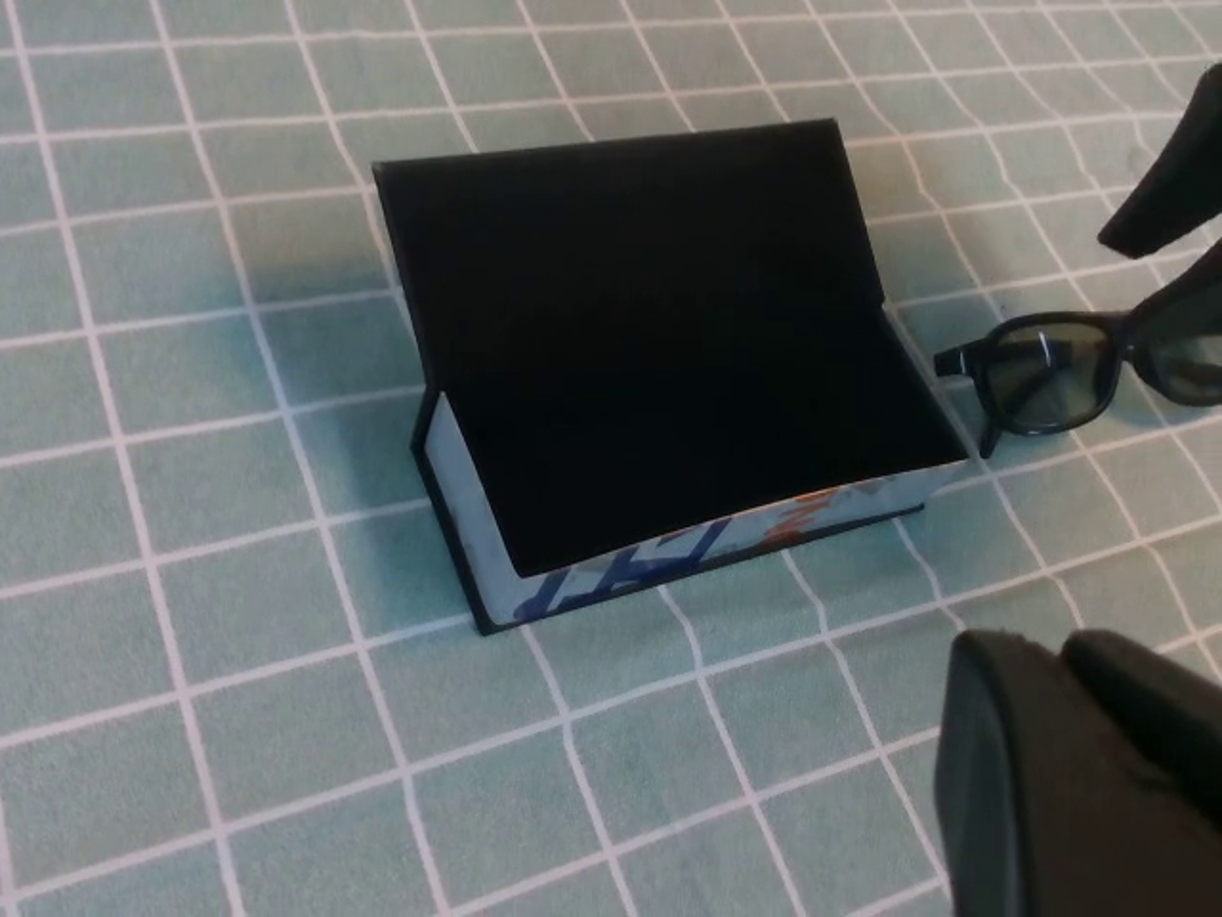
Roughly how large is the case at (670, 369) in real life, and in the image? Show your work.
Actual span ≈ 13.8 cm
Edges: (605, 142), (726, 563)
Span in the image = √((726 - 605)² + (563 - 142)²) = 438 px
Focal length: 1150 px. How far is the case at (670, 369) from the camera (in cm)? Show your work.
Depth = focal length · actual span / span in the image = 1150 · 13.8 / 438 = 36.2 cm
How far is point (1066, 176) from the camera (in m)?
0.52
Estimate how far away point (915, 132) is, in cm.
50.6
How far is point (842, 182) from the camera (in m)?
0.39
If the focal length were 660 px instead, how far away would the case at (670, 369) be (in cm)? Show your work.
Depth = focal length · actual span / span in the image = 660 · 13.8 / 438 = 20.8 cm
